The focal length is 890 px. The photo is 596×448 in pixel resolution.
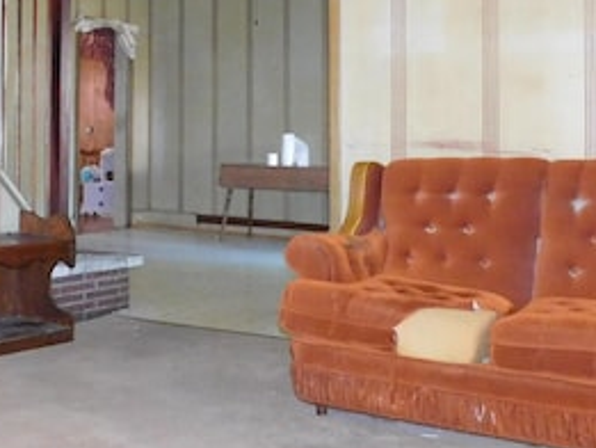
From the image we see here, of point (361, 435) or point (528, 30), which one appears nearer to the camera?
point (361, 435)

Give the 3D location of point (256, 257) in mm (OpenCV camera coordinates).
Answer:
(-383, 287, 8156)

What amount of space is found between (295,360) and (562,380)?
977 mm

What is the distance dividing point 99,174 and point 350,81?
5.71m

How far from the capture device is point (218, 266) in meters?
7.54

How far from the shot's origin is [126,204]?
33.8ft

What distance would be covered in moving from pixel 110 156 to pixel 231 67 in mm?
1708

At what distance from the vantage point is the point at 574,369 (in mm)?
3204

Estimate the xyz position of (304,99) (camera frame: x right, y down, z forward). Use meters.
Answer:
(0.07, -1.33, 9.59)

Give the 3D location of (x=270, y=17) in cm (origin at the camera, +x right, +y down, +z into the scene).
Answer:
(-29, -225, 967)

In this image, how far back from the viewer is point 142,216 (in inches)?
413

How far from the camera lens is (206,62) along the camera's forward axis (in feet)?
33.1

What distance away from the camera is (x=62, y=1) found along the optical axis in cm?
557

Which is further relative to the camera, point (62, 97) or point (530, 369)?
point (62, 97)

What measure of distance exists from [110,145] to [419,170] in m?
6.43

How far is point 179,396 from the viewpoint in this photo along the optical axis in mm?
3879

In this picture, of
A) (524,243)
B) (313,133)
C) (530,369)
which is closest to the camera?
(530,369)

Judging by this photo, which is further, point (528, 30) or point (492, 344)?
point (528, 30)

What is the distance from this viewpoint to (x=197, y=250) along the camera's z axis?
850 centimetres

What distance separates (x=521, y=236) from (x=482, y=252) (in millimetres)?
166

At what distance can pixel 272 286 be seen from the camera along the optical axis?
6660 millimetres

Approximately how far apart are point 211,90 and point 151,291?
14.1 ft

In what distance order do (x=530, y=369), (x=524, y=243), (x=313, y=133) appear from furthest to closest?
1. (x=313, y=133)
2. (x=524, y=243)
3. (x=530, y=369)
